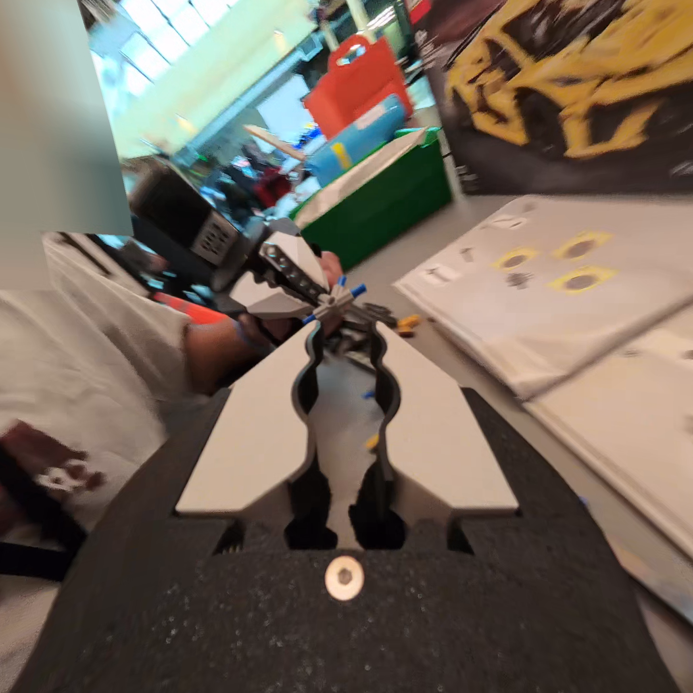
Looking at this photo, what's the depth of the point at [444, 255] in cm? Answer: Approximately 41.4 centimeters.
If you stretched a string from the point at [231, 71] straight to the point at [242, 559], how long would it be in cm? Answer: Approximately 688.4 centimeters.
From this vantage point, how far off is the point at [22, 533] in cm? Answer: Approximately 18.7 centimeters.
Work out which of the point at [284, 468] and the point at [231, 71] is closer to the camera. Answer: The point at [284, 468].
